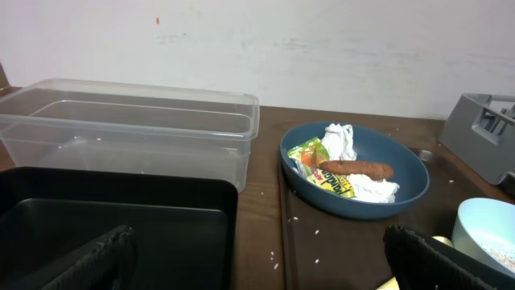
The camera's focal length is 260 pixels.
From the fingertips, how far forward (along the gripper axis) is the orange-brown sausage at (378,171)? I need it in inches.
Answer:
9.8
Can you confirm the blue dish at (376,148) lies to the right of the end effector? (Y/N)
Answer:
Y
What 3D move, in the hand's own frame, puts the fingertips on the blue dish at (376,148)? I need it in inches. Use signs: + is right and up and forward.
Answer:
7.4, -4.7, 12.1
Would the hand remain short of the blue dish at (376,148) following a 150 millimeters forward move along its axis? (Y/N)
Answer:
Y
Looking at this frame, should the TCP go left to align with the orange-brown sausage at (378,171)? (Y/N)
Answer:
N
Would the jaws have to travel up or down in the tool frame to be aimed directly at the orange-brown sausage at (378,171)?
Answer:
down
